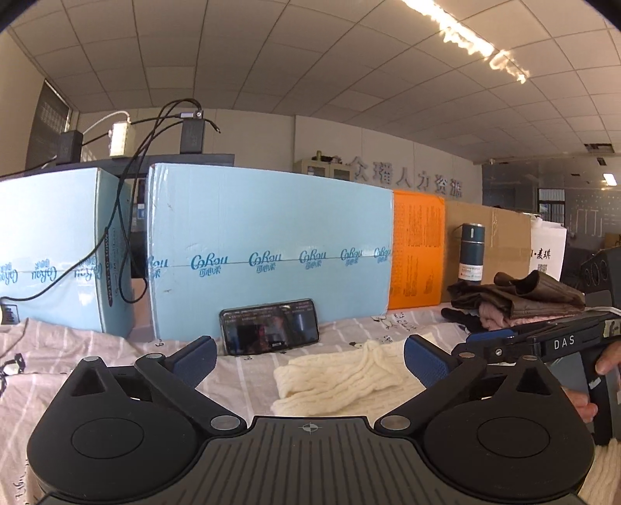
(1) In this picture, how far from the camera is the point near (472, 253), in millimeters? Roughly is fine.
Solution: About 649 millimeters from the camera.
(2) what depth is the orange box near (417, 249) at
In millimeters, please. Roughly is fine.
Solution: About 683 millimeters.
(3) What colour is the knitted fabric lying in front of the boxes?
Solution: It's cream.
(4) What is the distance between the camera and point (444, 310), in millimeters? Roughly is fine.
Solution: About 569 millimeters from the camera.
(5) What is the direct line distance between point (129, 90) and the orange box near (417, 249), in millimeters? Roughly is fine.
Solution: Around 3823 millimeters, point to point.
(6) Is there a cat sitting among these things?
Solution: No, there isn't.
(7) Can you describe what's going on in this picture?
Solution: A black gripper with two jaws reaches over a surface covered in a pale patterned cloth, where a phone, some cream knitted fabric and a pile of darker cloth are lying. Behind them stands a row of boxes and packages, with cables hanging down on the left. On the right, someone's hand holds another device, and the room has a tiled ceiling and Chinese characters on the back wall.
